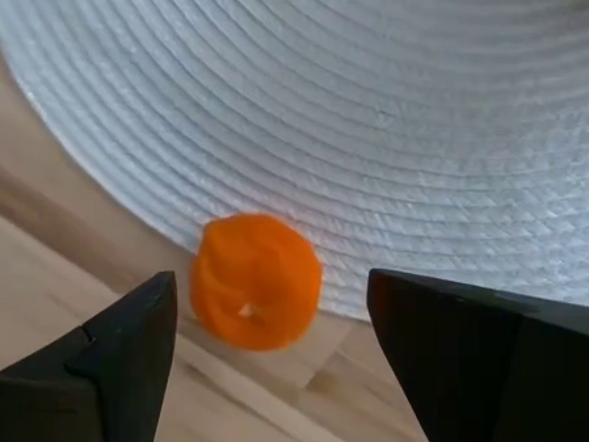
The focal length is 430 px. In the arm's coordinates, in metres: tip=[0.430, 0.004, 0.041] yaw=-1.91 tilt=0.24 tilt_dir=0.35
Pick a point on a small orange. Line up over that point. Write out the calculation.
Small orange: pixel (255, 282)
Where the gripper would land: (279, 269)
Offset right in the image ≈ -0.006 m
Offset up in the image ≈ -0.003 m
Image right, in the arm's axes = (cos(yaw), sin(yaw)) = (cos(-1.91), sin(-1.91)) = (-0.333, -0.943)
Image up, in the arm's axes = (-sin(yaw), cos(yaw)) = (0.943, -0.333)
Move = offset right × image right + offset up × image up = -0.006 × (-0.333, -0.943) + (-0.003) × (0.943, -0.333) = (-0.001, 0.007) m
Target = tip + move = (0.430, 0.004) + (-0.001, 0.007) = (0.429, 0.011) m
Distance to move = √((-0.001)² + 0.007²) = 0.007 m
Lined up before moving (within 0.02 m)? 0.007 < 0.02, so yes
